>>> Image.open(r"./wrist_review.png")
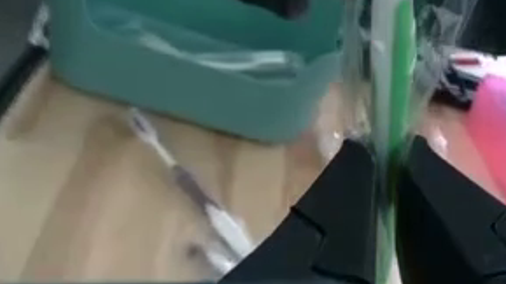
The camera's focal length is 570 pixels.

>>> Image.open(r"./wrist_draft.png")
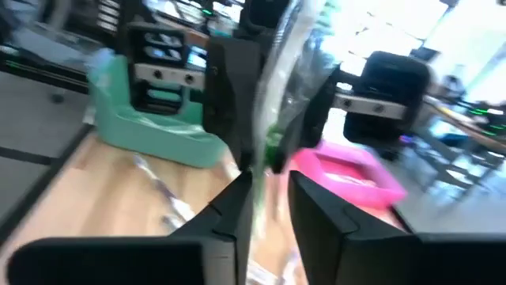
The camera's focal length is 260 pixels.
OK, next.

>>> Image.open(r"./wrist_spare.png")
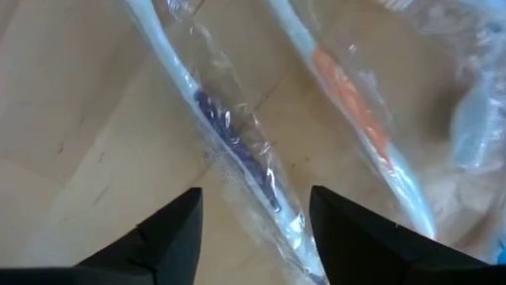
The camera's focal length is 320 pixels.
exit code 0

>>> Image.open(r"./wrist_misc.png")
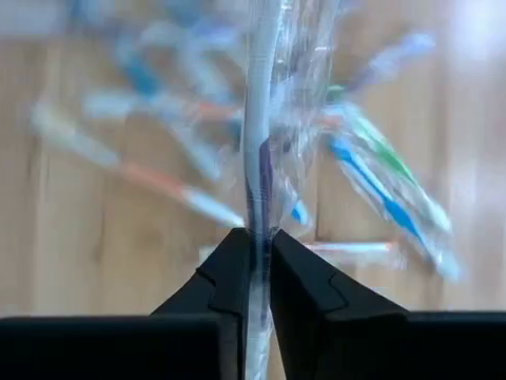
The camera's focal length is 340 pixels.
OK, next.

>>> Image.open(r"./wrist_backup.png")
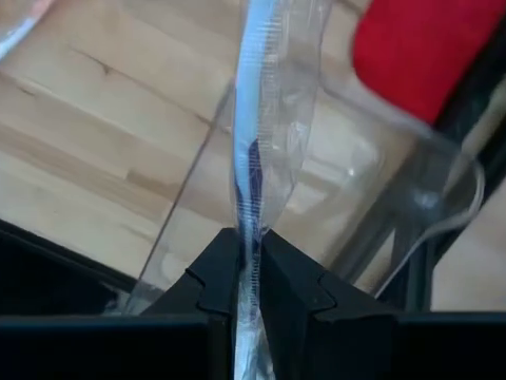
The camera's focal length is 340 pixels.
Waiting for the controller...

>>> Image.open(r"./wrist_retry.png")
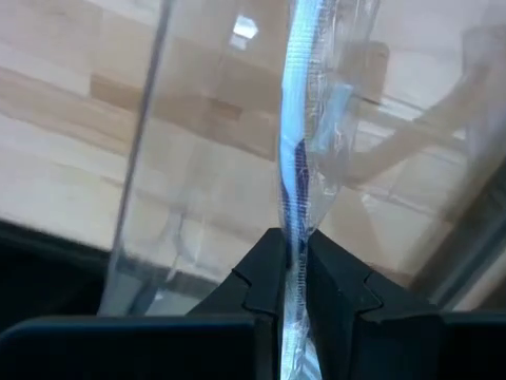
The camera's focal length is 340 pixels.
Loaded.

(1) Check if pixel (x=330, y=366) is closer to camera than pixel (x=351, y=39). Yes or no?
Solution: Yes
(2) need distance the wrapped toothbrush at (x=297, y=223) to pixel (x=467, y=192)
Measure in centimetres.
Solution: 14.1
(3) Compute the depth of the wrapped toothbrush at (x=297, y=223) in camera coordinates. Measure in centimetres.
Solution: 9.5
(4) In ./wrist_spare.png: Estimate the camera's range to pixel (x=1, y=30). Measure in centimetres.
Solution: 10.5
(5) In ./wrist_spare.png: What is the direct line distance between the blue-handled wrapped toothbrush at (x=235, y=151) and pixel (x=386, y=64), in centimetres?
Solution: 7.0
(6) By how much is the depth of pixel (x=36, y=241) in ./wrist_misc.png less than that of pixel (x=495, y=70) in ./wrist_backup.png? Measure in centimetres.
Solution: 4.5
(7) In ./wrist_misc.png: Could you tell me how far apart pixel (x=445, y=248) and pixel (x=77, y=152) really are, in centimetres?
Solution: 33.8
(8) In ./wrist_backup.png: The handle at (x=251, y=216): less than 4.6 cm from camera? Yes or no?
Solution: No
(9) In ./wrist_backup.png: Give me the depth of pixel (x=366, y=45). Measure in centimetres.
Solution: 27.9
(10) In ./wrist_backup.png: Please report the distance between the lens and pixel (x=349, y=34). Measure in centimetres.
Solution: 27.9
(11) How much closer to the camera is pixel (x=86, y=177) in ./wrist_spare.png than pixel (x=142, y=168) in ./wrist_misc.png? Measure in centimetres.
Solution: 12.6
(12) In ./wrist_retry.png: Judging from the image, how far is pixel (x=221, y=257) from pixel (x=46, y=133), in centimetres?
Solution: 12.0
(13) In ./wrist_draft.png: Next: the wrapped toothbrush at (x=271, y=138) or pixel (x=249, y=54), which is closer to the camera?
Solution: wrapped toothbrush at (x=271, y=138)
